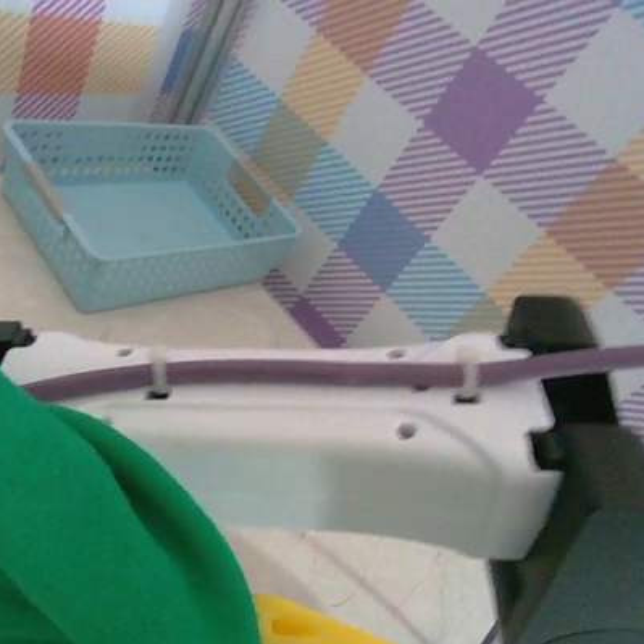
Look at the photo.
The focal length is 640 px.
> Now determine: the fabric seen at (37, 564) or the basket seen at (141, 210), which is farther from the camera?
the basket
